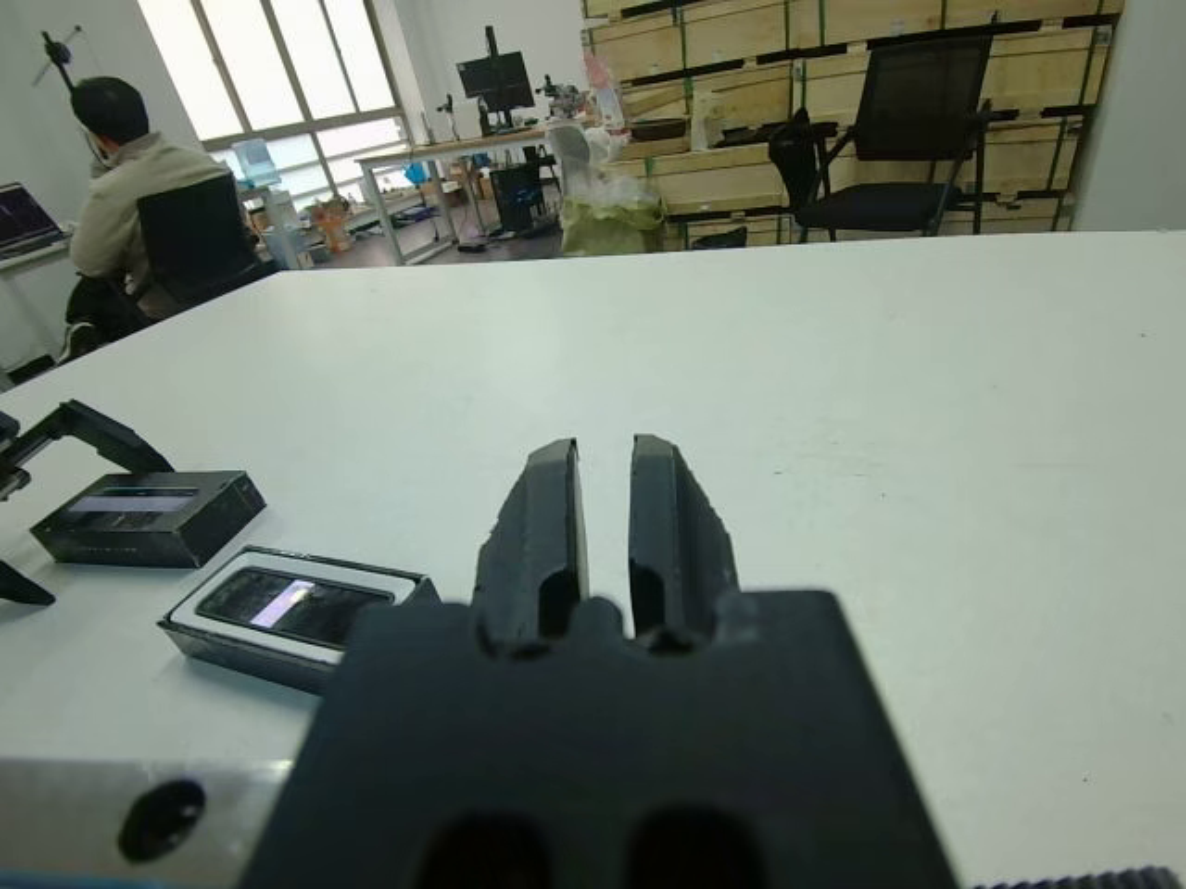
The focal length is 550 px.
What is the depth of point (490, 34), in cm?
338.8
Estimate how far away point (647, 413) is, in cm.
34.9
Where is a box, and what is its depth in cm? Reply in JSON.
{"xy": [223, 638], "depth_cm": 21.3}
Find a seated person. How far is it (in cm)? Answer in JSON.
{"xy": [130, 184], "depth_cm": 163.9}
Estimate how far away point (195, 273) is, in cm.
177.1
